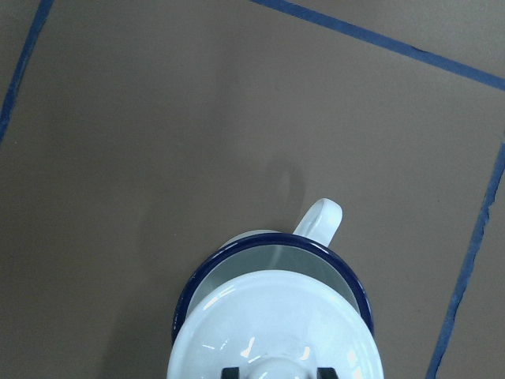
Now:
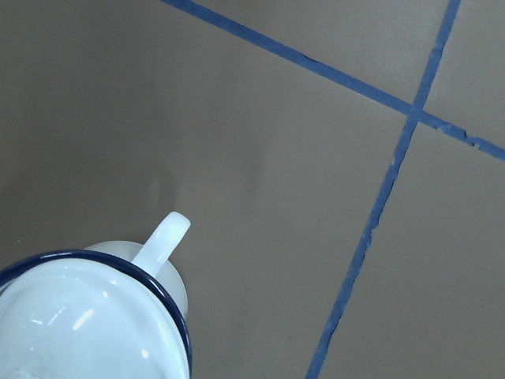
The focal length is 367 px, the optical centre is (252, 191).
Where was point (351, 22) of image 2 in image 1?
[454, 12]
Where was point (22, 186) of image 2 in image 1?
[173, 187]
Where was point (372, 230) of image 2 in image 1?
[489, 207]
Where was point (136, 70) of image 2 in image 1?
[261, 76]
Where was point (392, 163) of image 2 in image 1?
[503, 142]
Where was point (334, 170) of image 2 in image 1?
[449, 152]
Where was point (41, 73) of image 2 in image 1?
[181, 87]
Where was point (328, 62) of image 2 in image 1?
[435, 52]
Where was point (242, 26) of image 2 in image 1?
[353, 26]
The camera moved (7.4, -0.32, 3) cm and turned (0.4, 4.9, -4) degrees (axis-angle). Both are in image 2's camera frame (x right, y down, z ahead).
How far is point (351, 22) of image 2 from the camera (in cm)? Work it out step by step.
In image 1: (454, 12)
Lens distortion: small
Corrected for the turn = (454, 12) rotated by (-0.4, -4.9, 4) degrees = (425, 36)
Disparity in x = 425 - 351 = 74 px
Pixels from centre = 425 - 252 = 173 px
Depth = (focal length * move right - pixels from centre * move ahead) / disparity = (367 * 7.4 - 173 * 3) / 74 = (2715.8 - 519) / 74 = 2196.8 / 74 = 29.7 cm
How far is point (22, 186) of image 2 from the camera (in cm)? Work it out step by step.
In image 1: (173, 187)
Lens distortion: small
Corrected for the turn = (173, 187) rotated by (-0.4, -4.9, 4) degrees = (140, 183)
Disparity in x = 140 - 22 = 118 px
Pixels from centre = 140 - 252 = -112 px
Depth = (focal length * move right - pixels from centre * move ahead) / disparity = (367 * 7.4 - (-112) * 3) / 118 = (2715.8 - (-336)) / 118 = 3051.8 / 118 = 25.9 cm
